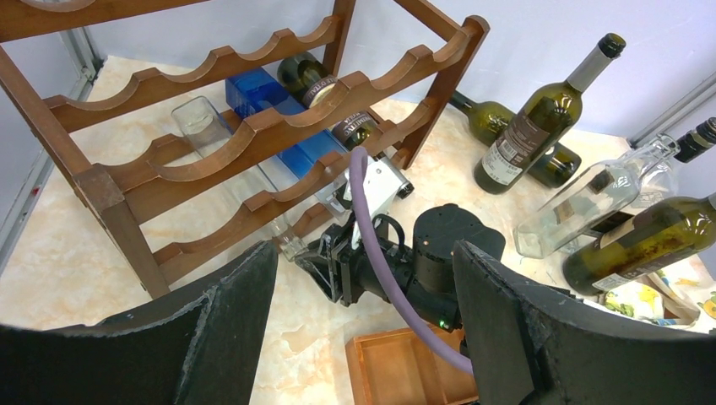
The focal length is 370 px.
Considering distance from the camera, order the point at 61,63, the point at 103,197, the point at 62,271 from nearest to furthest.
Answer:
the point at 103,197
the point at 62,271
the point at 61,63

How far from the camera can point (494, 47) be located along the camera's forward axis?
673 mm

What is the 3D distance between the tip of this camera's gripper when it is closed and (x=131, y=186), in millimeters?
147

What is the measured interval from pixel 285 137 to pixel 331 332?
0.274m

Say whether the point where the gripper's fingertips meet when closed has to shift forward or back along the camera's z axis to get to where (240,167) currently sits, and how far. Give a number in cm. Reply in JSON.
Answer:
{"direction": "forward", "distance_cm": 11.6}

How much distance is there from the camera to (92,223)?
44.8cm

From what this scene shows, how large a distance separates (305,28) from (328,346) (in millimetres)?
500

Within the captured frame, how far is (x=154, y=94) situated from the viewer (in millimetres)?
416

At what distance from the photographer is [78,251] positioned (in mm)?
427

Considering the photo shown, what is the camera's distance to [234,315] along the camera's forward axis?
10.1 cm

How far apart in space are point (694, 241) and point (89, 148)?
31.29 inches

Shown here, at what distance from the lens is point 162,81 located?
1.359 feet

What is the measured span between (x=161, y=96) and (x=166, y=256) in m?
0.227

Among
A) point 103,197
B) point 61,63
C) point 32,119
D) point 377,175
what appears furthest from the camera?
point 61,63

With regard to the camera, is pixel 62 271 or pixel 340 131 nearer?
pixel 62 271

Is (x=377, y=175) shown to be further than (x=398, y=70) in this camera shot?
No

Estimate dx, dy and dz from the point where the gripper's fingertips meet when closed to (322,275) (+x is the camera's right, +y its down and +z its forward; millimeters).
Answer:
(-47, 63, 265)

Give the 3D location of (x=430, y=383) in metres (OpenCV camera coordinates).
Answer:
(0.080, 0.217, 0.436)

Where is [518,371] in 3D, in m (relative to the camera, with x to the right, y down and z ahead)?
(0.037, 0.040, 0.086)

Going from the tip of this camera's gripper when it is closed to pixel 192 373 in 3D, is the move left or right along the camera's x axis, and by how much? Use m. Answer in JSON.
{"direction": "left", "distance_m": 0.037}

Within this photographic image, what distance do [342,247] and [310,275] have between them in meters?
0.116

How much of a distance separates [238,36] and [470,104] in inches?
17.34

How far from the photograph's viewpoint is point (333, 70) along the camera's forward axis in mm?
642

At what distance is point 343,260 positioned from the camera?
1.121ft

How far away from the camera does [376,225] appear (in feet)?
1.201

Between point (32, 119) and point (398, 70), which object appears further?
point (398, 70)

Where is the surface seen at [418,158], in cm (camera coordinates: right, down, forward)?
(9.8, -8.0, 65.8)
